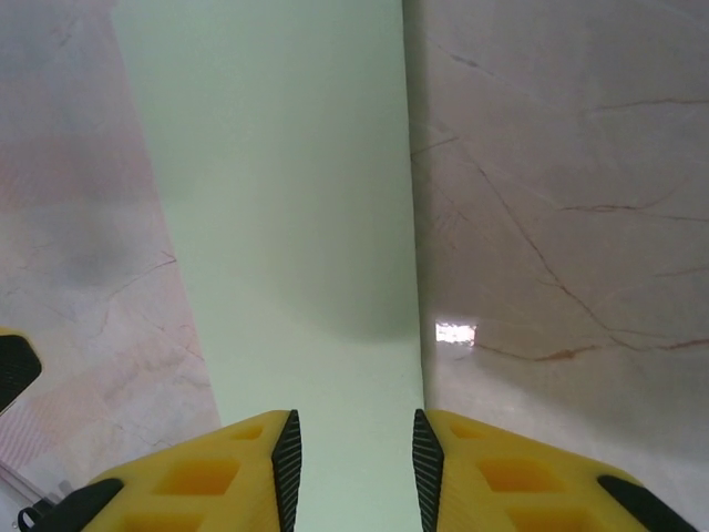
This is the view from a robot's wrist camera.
What move do the gripper fingers need, in their own frame, to reach the pale green paper at (271, 102)?
Shift 0.8 inches to the left, 2.4 inches up and 1.8 inches forward.
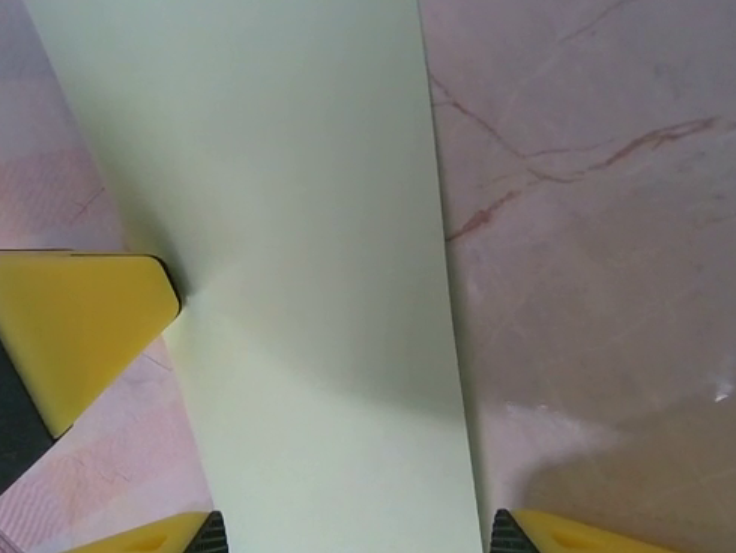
What move do the gripper fingers need, in their own frame, to reach the pale green paper at (247, 93)?
Shift 0.8 inches to the left, 2.5 inches up and 1.6 inches forward.
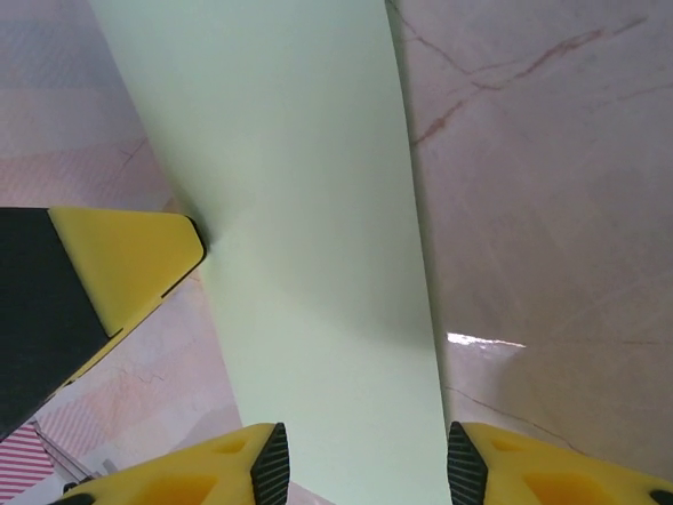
What move do the gripper fingers need, in their own frame, to reach the pale green paper at (267, 102)?
Shift 0.9 inches to the left, 2.5 inches up and 1.9 inches forward.
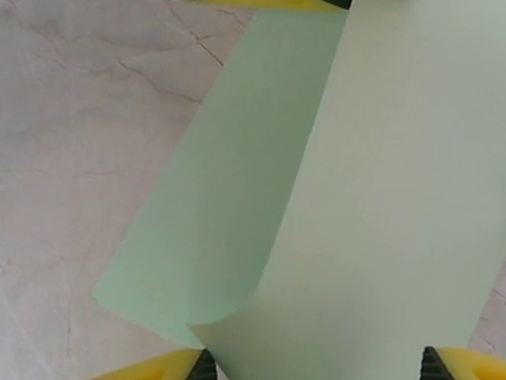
What move do the gripper fingers need, in their own frame, to reach the paper at (450, 86)?
Shift 1.2 inches to the right, 1.2 inches up and 2.3 inches forward.
